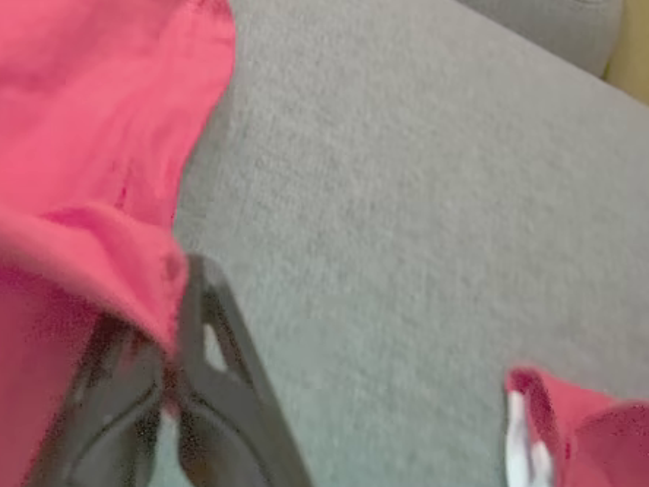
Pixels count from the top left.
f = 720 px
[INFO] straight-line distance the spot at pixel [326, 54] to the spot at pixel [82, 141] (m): 0.104
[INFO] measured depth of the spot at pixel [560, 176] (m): 0.258
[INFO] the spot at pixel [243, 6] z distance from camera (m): 0.225
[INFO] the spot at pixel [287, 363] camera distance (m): 0.158
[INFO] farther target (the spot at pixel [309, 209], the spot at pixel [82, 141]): spot at pixel [309, 209]
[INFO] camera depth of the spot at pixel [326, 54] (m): 0.232
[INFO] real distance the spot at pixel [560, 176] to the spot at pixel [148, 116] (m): 0.152
